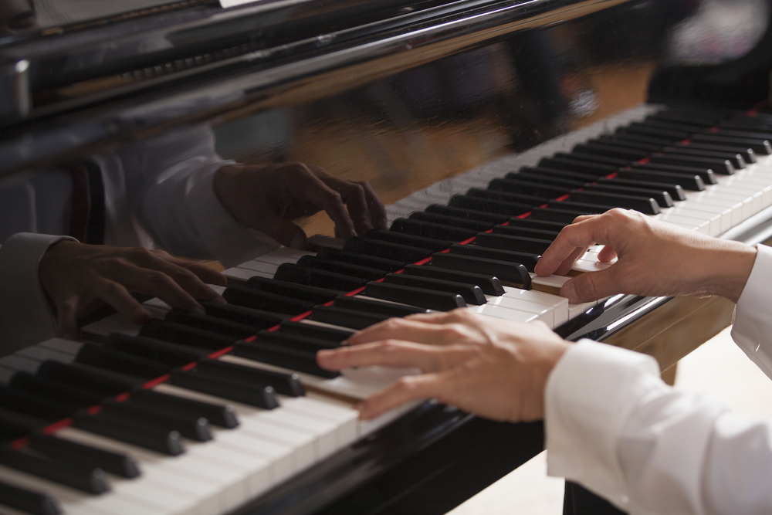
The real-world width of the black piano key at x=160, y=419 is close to 0.5 inches.
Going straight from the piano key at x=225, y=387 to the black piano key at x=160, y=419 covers 2.0 inches.
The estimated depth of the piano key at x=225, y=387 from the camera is 30.0 inches.
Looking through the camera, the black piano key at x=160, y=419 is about 28.8 inches away.
